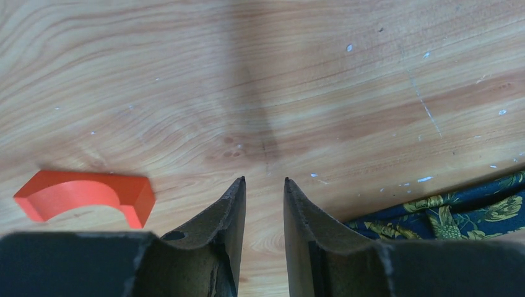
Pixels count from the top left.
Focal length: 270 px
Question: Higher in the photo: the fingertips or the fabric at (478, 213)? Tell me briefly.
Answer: In the photo, the fingertips appear higher than the fabric at (478, 213).

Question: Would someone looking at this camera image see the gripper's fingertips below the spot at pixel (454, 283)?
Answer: No.

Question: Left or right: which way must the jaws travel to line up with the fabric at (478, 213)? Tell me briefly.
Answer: It's right for the fabric.

